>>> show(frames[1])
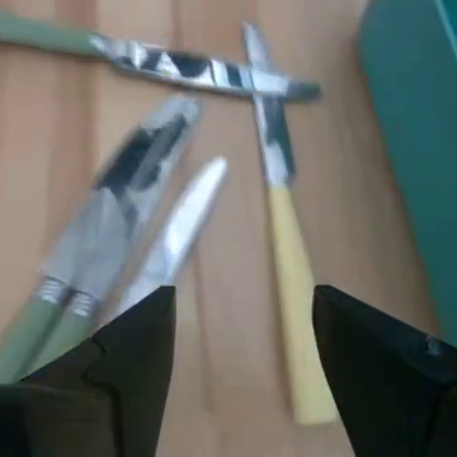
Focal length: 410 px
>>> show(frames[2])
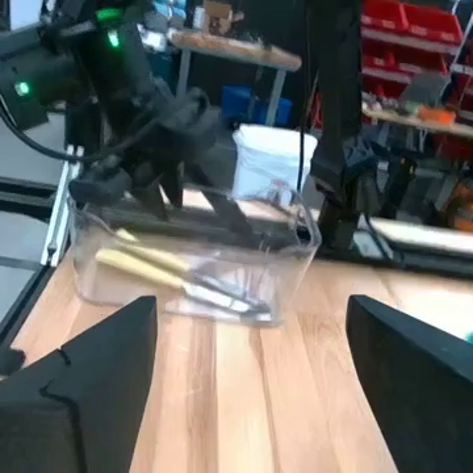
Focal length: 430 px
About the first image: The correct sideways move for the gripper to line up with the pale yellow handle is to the right.
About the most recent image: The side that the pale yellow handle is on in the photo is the left.
